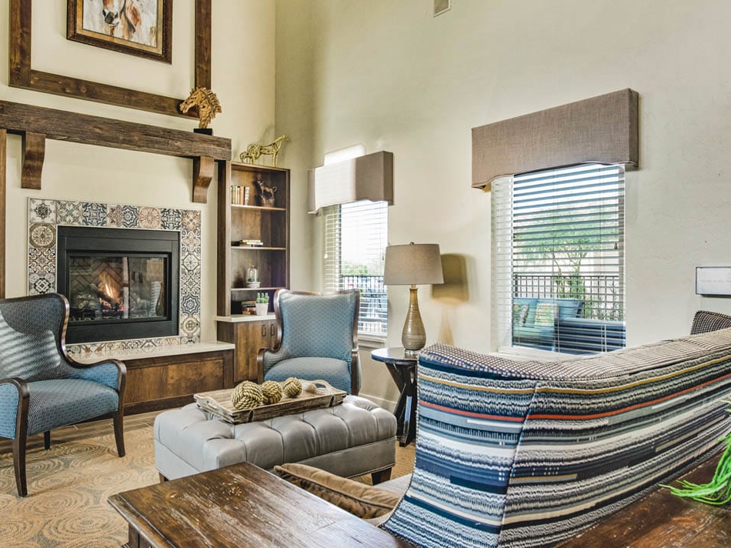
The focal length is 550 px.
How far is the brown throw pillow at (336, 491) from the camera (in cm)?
134.1
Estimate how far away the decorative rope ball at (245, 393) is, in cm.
254.5
